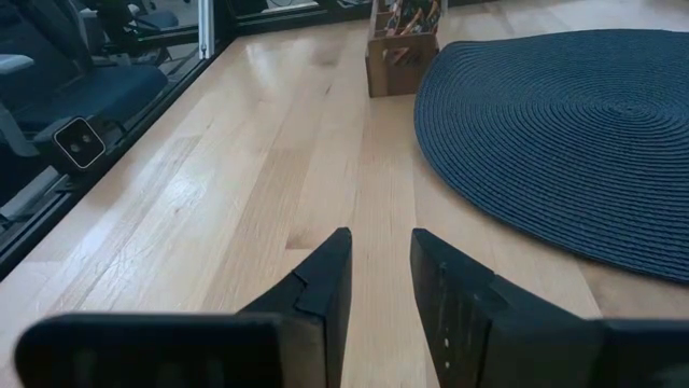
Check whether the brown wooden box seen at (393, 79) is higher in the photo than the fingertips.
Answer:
Yes.
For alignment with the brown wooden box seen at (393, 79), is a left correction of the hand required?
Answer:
No.
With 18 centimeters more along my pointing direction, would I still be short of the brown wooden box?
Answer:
Yes.
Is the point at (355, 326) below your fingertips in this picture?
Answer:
Yes.
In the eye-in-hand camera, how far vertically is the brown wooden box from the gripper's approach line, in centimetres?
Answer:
Looks like 3.8 centimeters up.
